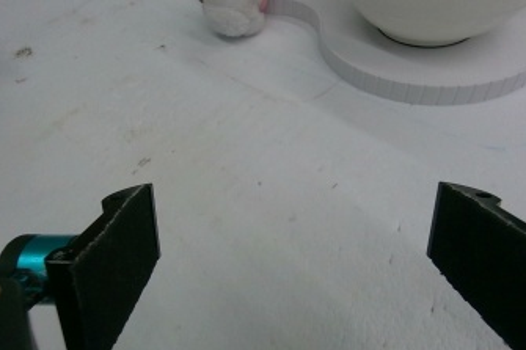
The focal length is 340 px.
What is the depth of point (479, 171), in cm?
19.1
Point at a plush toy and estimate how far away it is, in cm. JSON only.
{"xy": [236, 16], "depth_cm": 28.4}
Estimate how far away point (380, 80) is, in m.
0.233
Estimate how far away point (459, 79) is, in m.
0.221
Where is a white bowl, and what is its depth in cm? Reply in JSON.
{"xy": [423, 22], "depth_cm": 21.2}
